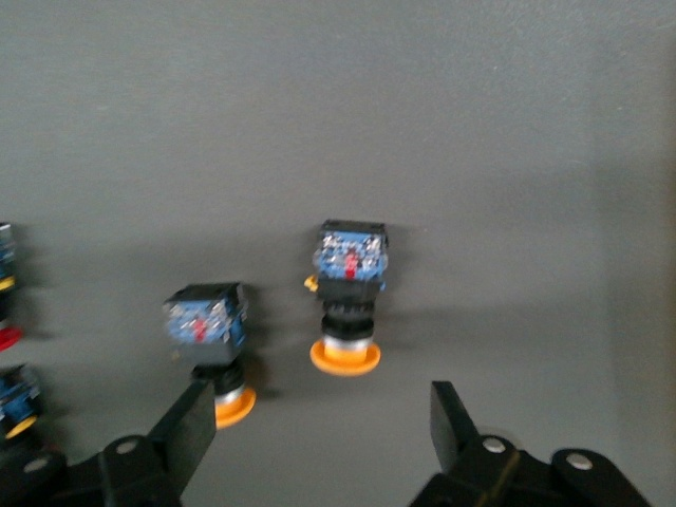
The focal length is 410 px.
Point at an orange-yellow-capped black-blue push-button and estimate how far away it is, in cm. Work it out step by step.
Position in the image: (332, 359)
Edges: (310, 356), (378, 361)
Apparent size = √((378 − 310)² + (361 − 356)²) = 68 px
True size ≈ 3.7 cm
Distance = focal length × true size ÷ apparent size = 410 × 3.7 ÷ 68 = 22.3 cm
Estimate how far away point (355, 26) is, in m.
0.20
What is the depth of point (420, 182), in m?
0.22
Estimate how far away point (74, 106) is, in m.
0.22
